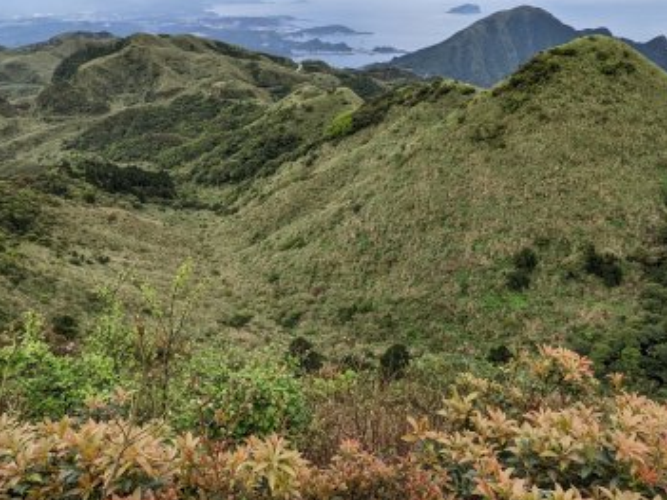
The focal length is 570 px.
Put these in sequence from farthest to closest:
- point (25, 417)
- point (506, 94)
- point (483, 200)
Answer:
point (506, 94) → point (483, 200) → point (25, 417)

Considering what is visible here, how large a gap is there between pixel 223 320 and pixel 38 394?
24950mm

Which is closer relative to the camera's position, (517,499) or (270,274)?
(517,499)

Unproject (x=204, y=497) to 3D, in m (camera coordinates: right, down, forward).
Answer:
(-0.99, 1.86, 4.33)

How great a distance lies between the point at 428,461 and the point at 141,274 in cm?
3630

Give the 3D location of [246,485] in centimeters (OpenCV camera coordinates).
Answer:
(-71, 188, 460)

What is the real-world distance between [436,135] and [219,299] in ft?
73.1

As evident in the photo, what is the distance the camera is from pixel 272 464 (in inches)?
187

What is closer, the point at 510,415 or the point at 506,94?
the point at 510,415

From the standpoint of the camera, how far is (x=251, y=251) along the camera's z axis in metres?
48.7

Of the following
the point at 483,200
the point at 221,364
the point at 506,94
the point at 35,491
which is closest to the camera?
the point at 35,491

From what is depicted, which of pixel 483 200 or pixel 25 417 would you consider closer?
pixel 25 417

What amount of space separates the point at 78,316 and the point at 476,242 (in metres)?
23.9

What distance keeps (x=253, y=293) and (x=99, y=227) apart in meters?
18.2

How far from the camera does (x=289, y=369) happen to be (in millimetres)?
12440

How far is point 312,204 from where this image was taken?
51.8 meters

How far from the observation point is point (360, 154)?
5560 centimetres

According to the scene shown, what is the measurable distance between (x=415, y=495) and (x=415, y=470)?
0.79 ft

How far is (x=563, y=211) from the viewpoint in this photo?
37.1 meters

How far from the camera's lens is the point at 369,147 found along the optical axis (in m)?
56.1

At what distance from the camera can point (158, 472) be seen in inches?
178

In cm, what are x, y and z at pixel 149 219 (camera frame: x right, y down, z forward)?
(-1942, -322, 5847)

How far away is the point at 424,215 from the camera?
132 feet
